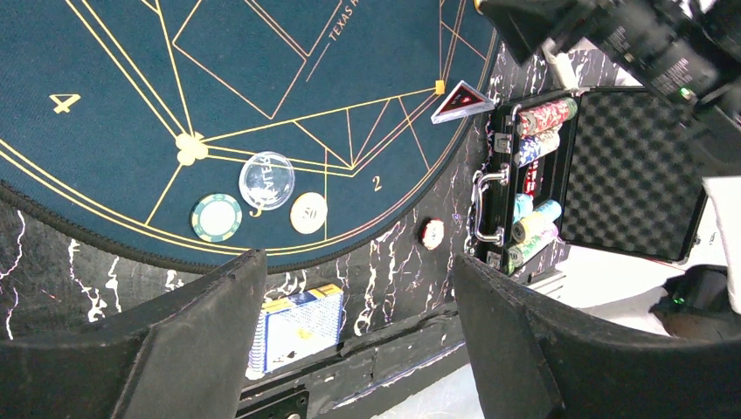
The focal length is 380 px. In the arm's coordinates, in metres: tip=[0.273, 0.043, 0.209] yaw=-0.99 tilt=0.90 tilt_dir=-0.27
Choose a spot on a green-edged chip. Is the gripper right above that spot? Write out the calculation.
Green-edged chip: at (218, 217)
Where the gripper would land: (186, 176)
Offset right in the image: about 0.018 m
Offset up in the image: about -0.036 m
Image right, in the arm's axes = (cos(yaw), sin(yaw)) = (cos(-0.99), sin(-0.99)) = (0.549, -0.836)
Image up, in the arm's axes = (-sin(yaw), cos(yaw)) = (0.836, 0.549)
Move = offset right * image right + offset up * image up = 0.018 * (0.549, -0.836) + (-0.036) * (0.836, 0.549) = (-0.020, -0.035) m
Goal = tip + move = (0.273, 0.043) + (-0.020, -0.035) = (0.253, 0.008) m
Distance to move = sqrt((-0.020)^2 + (-0.035)^2) = 0.040 m
Lined up (within 0.02 m)? 0.040 >= 0.02, so no
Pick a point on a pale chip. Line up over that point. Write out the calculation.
Pale chip: at (308, 214)
Where the gripper would land: (186, 176)
Offset right in the image: about 0.104 m
Offset up in the image: about -0.053 m
Image right, in the arm's axes = (cos(yaw), sin(yaw)) = (cos(-0.99), sin(-0.99)) = (0.549, -0.836)
Image up, in the arm's axes = (-sin(yaw), cos(yaw)) = (0.836, 0.549)
Move = offset right * image right + offset up * image up = 0.104 * (0.549, -0.836) + (-0.053) * (0.836, 0.549) = (0.013, -0.116) m
Goal = tip + move = (0.273, 0.043) + (0.013, -0.116) = (0.286, -0.073) m
Distance to move = sqrt(0.013^2 + (-0.116)^2) = 0.117 m
Lined up before moving (within 0.02 m)? 0.117 >= 0.02, so no
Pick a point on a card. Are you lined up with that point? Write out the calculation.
Card: at (460, 104)
Where the gripper would land: (186, 176)
Offset right in the image: about 0.304 m
Offset up in the image: about 0.042 m
Image right, in the arm's axes = (cos(yaw), sin(yaw)) = (cos(-0.99), sin(-0.99)) = (0.549, -0.836)
Image up, in the arm's axes = (-sin(yaw), cos(yaw)) = (0.836, 0.549)
Move = offset right * image right + offset up * image up = 0.304 * (0.549, -0.836) + 0.042 * (0.836, 0.549) = (0.202, -0.231) m
Goal = tip + move = (0.273, 0.043) + (0.202, -0.231) = (0.475, -0.188) m
Distance to move = sqrt(0.202^2 + (-0.231)^2) = 0.307 m
Lined up (within 0.02 m)? 0.307 >= 0.02, so no
